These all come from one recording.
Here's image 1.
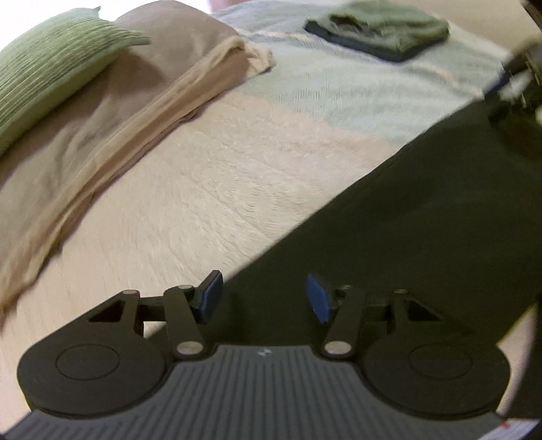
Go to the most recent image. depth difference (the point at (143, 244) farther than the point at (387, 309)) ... 6.8 inches
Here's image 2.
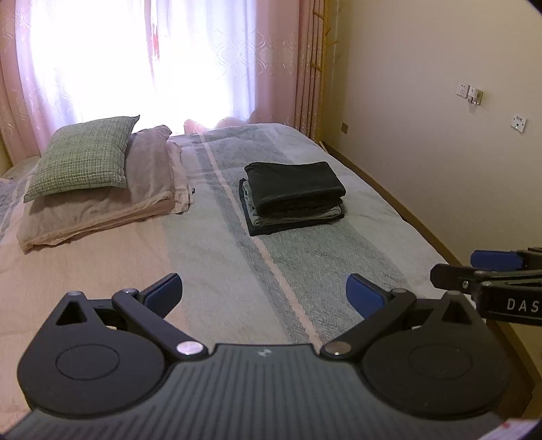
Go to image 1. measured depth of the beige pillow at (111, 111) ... 11.2 inches
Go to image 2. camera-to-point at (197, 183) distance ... 39.5 inches
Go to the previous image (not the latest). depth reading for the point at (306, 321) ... 7.1 inches
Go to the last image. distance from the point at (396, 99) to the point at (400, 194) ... 28.8 inches
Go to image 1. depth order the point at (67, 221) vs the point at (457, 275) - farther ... the point at (67, 221)
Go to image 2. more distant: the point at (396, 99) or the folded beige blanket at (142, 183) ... the point at (396, 99)
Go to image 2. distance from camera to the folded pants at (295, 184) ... 33.2 inches
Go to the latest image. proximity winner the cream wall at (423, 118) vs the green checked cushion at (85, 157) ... the green checked cushion
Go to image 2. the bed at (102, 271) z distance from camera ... 26.6 inches
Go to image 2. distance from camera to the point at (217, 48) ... 60.2 inches
